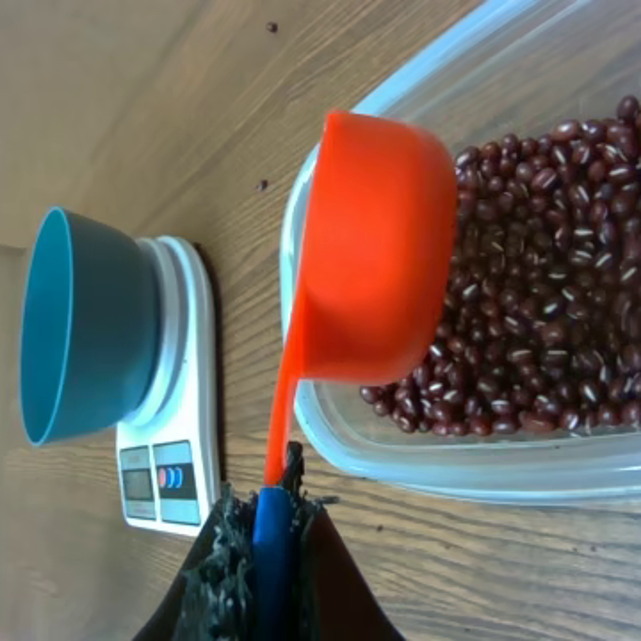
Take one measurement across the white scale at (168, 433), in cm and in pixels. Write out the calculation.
Real size ~ 20.9 cm
Opposite edges: (160, 237), (170, 531)
Size in pixels = sqrt((170 - 160)**2 + (531 - 237)**2) = 294 px
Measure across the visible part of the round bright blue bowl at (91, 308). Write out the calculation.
Real size ~ 13.9 cm
Opposite edges: (79, 434), (100, 223)
Size in pixels = sqrt((100 - 79)**2 + (434 - 223)**2) = 212 px
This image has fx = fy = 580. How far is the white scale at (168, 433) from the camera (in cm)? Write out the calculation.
Distance = focal length * real size / size in pixels = 580 * 20.9 / 294 = 41.2 cm
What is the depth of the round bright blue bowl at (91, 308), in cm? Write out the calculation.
Distance = focal length * real size / size in pixels = 580 * 13.9 / 212 = 38.0 cm
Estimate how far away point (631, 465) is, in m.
0.110
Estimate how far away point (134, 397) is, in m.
0.390
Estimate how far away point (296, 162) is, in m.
0.349
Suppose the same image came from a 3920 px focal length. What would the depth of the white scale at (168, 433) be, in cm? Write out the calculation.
Distance = focal length * real size / size in pixels = 3920 * 20.9 / 294 = 278.7 cm
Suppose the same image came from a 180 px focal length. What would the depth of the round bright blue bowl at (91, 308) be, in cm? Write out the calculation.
Distance = focal length * real size / size in pixels = 180 * 13.9 / 212 = 11.8 cm
